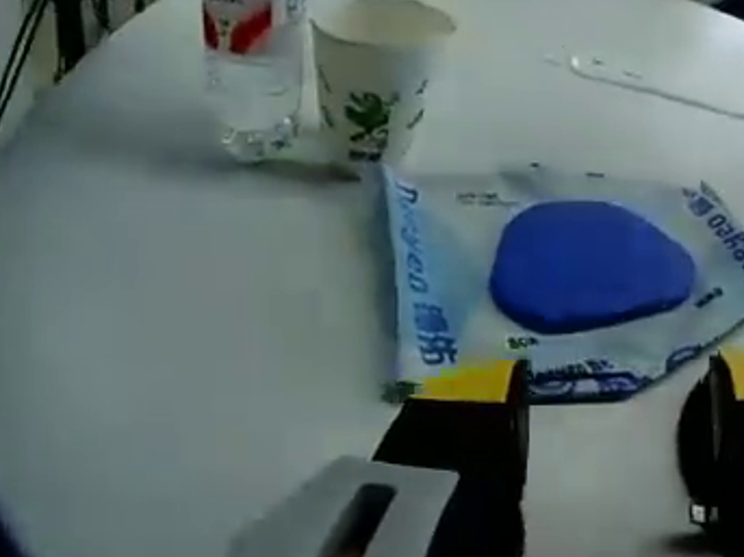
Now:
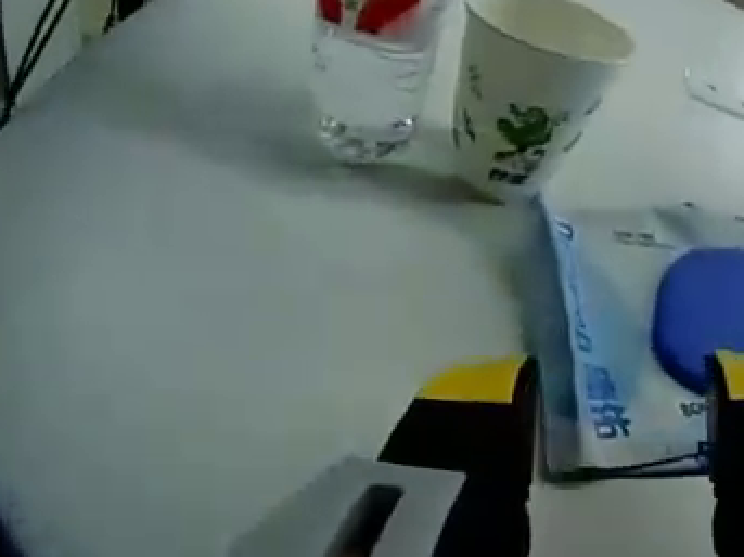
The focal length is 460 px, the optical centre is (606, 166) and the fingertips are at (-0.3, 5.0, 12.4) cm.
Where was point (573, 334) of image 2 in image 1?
[402, 277]
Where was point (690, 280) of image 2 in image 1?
[534, 231]
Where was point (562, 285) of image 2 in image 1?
[393, 236]
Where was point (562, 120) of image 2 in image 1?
[395, 100]
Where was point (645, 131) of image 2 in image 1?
[513, 108]
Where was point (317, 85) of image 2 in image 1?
[216, 102]
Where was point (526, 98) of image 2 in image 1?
[361, 86]
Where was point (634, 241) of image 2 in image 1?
[477, 201]
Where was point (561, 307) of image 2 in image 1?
[391, 255]
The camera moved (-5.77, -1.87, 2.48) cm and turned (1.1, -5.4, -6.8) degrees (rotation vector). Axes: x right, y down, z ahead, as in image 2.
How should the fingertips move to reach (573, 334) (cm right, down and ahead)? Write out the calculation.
Match in image 1: (402, 277)
Lens distortion: too large to triangulate
Depth ≈ 14.7 cm
Right of the camera ≈ -1.1 cm
Down from the camera ≈ 5.6 cm
Offset = (right, down, depth) − fingertips = (-1.1, 5.6, 14.7) − (-0.3, 5.0, 12.4) = (-0.8, 0.6, 2.3) cm
Between the fingers? no
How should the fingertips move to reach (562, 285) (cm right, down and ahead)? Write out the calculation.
Match in image 1: (393, 236)
Lens distortion: too large to triangulate
Depth ≈ 15.4 cm
Right of the camera = (x − centre x) × depth ÷ focal length = (562 − 606) × 15.4 ÷ 460 = -1.5 cm
Down from the camera = (y − centre y) × depth ÷ focal length = (285 − 166) × 15.4 ÷ 460 = 4.0 cm
Offset = (right, down, depth) − fingertips = (-1.5, 4.0, 15.4) − (-0.3, 5.0, 12.4) = (-1.2, -1.0, 3.0) cm
Between the fingers? no
